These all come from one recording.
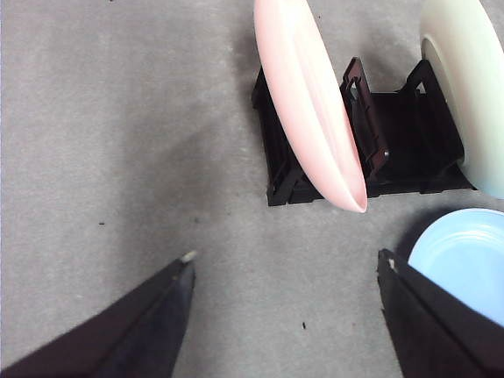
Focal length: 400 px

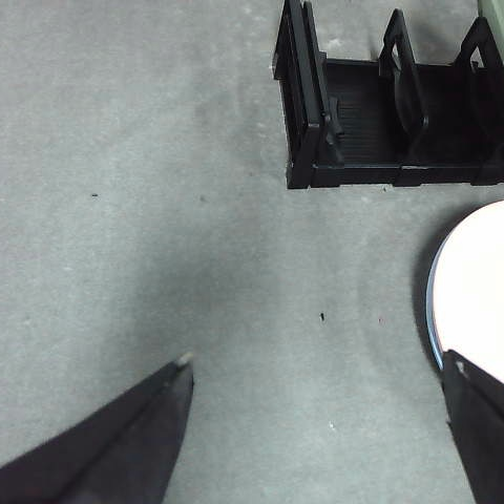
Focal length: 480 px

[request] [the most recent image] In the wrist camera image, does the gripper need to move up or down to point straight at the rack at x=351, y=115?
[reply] up
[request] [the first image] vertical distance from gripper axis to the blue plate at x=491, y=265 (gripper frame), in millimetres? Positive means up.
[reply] -150
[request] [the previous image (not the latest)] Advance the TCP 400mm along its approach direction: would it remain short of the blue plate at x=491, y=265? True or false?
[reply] false
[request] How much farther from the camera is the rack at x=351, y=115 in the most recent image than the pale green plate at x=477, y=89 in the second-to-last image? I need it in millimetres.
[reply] 135
